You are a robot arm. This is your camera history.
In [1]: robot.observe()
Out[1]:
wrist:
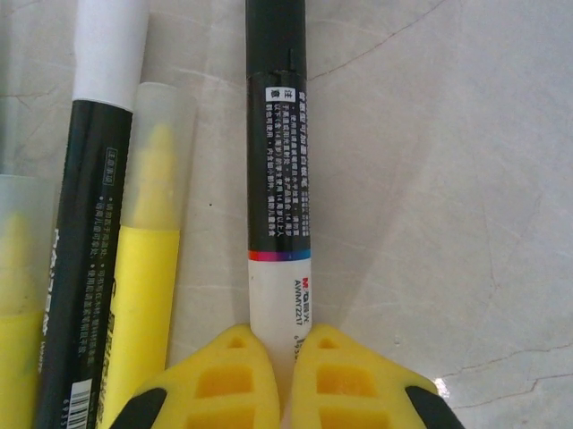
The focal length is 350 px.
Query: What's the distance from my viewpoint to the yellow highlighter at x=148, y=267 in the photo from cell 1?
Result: 0.086 meters
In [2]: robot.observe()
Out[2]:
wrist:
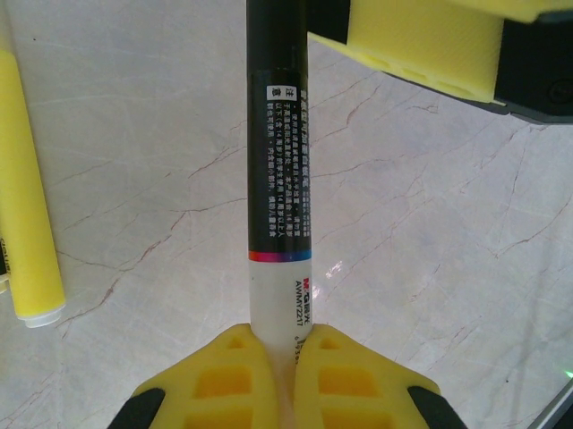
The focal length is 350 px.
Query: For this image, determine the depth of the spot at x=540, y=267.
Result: 0.233 meters
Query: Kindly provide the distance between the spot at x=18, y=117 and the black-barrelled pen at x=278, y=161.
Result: 0.105 meters
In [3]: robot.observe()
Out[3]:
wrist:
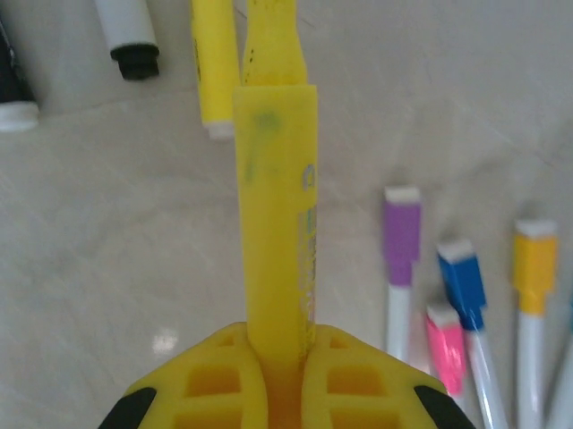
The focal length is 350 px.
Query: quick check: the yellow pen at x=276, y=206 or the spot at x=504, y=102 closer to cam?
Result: the yellow pen at x=276, y=206
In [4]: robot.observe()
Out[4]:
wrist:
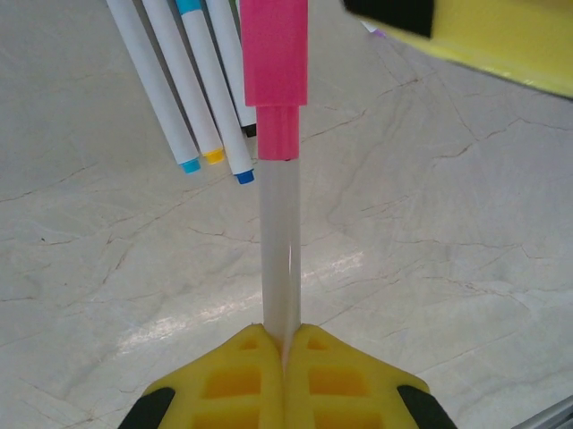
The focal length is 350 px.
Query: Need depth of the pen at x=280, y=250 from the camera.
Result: 0.077 meters
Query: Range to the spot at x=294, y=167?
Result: 0.074 meters
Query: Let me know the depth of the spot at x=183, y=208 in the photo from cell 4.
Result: 0.161 meters
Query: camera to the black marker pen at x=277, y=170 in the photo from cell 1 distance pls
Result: 0.081 meters
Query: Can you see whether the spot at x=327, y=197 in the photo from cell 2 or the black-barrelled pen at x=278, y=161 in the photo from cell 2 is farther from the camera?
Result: the spot at x=327, y=197 in the photo from cell 2
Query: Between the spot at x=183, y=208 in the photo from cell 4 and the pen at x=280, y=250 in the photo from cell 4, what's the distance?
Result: 0.095 meters
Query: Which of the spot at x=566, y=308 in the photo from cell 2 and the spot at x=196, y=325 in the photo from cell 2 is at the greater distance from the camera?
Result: the spot at x=566, y=308 in the photo from cell 2
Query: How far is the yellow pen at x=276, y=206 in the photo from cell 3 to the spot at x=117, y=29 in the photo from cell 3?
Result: 0.091 meters
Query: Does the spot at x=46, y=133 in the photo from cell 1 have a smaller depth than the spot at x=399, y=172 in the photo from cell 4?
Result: yes
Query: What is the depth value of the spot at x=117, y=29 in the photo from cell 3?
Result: 0.115 meters
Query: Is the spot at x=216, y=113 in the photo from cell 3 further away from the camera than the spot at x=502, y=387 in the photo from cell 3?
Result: no
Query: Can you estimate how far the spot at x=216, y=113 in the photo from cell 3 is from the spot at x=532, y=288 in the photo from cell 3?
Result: 0.144 meters
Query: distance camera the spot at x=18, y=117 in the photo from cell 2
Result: 0.123 meters
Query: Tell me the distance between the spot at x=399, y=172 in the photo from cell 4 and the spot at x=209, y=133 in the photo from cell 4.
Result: 0.107 meters
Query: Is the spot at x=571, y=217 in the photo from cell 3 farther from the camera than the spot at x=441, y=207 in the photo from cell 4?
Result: no
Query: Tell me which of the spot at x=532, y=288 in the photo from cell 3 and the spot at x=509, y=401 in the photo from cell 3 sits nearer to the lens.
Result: the spot at x=532, y=288 in the photo from cell 3
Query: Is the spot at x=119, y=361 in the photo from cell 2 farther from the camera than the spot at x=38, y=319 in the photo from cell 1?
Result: yes
